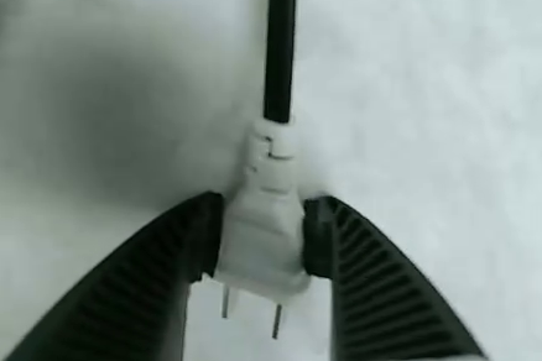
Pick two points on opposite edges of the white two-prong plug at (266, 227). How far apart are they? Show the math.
True span ≈ 1.6 cm
Edges: (224, 220), (301, 233)
Apparent span = √((301 - 224)² + (233 - 220)²) = 78 px
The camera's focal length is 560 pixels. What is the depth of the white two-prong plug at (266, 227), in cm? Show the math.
Depth = focal length · true span / apparent span = 560 · 1.6 / 78 = 11.5 cm
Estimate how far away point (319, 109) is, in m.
0.10
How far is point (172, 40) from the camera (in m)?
0.10
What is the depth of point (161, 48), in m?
0.10
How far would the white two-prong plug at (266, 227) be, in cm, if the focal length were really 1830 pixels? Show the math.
Depth = focal length · true span / apparent span = 1830 · 1.6 / 78 = 37.5 cm
